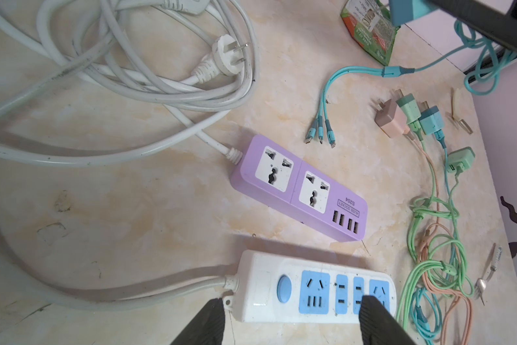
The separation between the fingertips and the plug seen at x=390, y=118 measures 33.6 cm.
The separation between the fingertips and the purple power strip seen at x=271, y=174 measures 13.4 cm.
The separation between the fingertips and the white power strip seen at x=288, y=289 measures 10.1 cm.
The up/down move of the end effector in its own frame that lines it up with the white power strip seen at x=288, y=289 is 7.3 cm down.
